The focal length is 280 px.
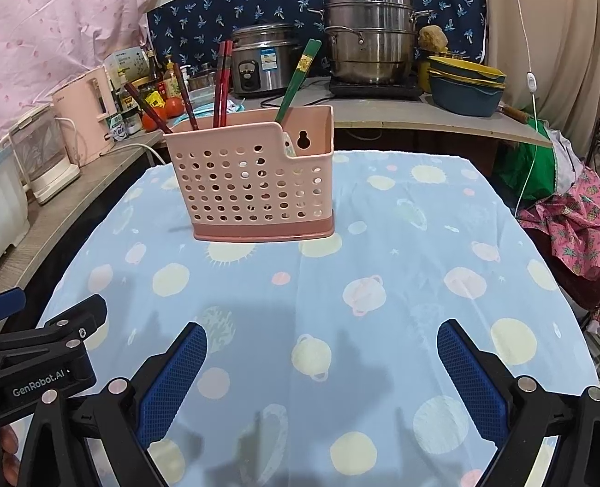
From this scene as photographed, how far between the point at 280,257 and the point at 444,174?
32.3 cm

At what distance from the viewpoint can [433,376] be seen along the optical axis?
19.8 cm

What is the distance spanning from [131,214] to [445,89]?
2.584ft

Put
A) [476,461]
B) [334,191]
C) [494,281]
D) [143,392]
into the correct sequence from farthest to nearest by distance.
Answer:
[334,191], [494,281], [476,461], [143,392]

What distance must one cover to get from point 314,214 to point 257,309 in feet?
0.420

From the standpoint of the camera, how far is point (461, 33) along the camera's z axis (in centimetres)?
71.8

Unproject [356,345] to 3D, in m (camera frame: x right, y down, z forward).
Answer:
(0.047, 0.088, 0.231)

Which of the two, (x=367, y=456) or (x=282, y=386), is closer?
(x=367, y=456)

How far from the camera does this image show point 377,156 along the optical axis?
1.616ft

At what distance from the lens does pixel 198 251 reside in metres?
0.342

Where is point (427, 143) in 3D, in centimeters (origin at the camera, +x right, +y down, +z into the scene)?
(34.7, -27.9, 70.0)

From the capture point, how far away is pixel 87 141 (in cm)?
57.7

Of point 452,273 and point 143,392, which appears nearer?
point 143,392

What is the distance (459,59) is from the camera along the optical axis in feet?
2.295

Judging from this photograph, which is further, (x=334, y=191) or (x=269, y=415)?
(x=334, y=191)

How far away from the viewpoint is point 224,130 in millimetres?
259

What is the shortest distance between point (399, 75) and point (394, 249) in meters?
0.675

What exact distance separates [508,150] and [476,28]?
20.30 inches

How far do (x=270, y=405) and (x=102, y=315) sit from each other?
0.141 m

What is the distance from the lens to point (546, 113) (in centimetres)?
79.2

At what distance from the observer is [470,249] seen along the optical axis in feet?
0.978

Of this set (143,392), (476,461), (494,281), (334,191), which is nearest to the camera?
(143,392)

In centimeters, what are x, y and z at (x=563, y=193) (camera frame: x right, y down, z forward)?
(83.2, -16.5, 60.7)
